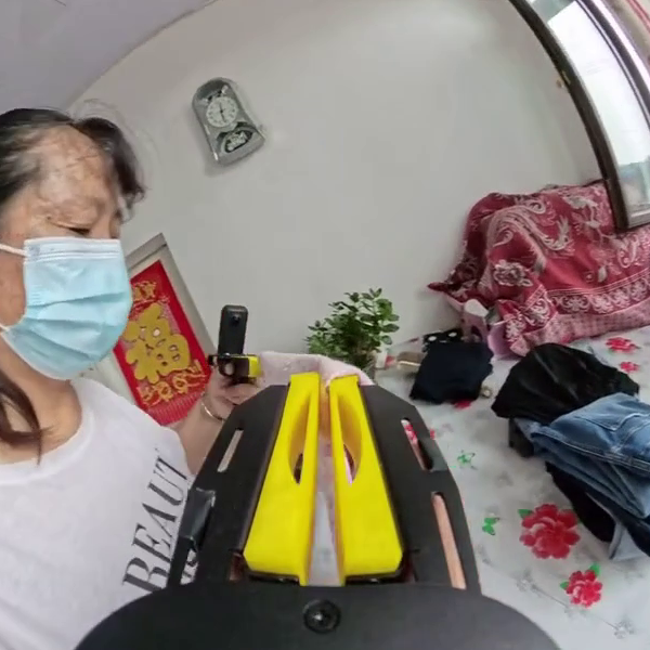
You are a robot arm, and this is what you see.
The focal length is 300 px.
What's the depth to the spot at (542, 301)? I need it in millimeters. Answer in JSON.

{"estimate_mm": 1092}

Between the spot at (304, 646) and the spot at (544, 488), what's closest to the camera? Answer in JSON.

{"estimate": "spot at (304, 646)"}

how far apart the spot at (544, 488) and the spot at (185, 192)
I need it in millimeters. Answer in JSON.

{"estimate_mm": 1943}

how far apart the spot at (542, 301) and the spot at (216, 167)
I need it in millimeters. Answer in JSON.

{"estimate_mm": 1666}

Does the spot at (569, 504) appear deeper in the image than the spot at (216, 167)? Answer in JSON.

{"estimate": false}

